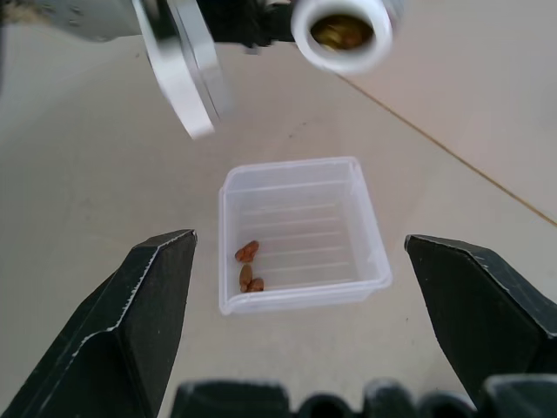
i need the depth for pixel 496,191
[cm] Roughly is fine. Say it as you would aloud. twenty-eight centimetres
Distance from camera to pixel 305,123: does it exceed 60 centimetres? no
Checking: how far is pixel 312,144 from pixel 289,182 (cm)? Roughly is fine. Say it as you would aloud. seven centimetres
So is pixel 289,182 further from the camera than 10 centimetres, would you say? yes
What distance separates pixel 312,144 from the camera (cm)? Roughly is fine. Say it as you would aloud. thirty-two centimetres
